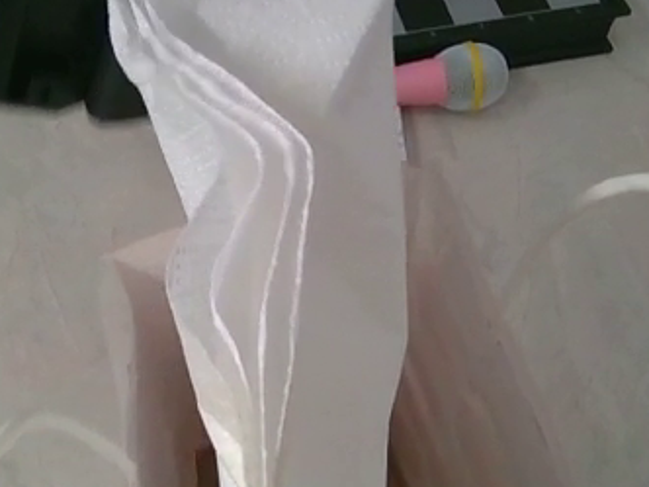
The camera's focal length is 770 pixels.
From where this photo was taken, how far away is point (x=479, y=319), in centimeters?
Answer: 24.9cm
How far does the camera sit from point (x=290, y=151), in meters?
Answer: 0.091m
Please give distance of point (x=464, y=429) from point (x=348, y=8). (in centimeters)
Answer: 21.4cm
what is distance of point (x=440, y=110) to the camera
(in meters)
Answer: 0.621m
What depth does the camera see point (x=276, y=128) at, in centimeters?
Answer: 9.2cm
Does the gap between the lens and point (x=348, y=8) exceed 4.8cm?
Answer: Yes
